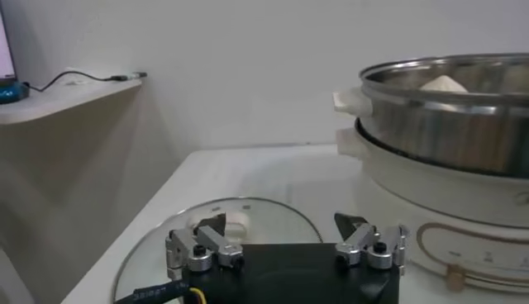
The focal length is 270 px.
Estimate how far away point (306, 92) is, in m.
0.673
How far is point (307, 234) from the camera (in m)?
0.406
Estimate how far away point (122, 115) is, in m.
0.736
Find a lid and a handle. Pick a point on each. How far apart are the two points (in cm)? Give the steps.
Lid: pixel (263, 220), depth ≈ 44.4 cm
Handle: pixel (353, 103), depth ≈ 33.9 cm
Gap across the image ≈ 20.6 cm
Depth gap = 44.4 − 33.9 = 10.5 cm
Total distance = √(gap across the image² + depth gap²) = √(20.6² + 10.5²) = 23.1 cm
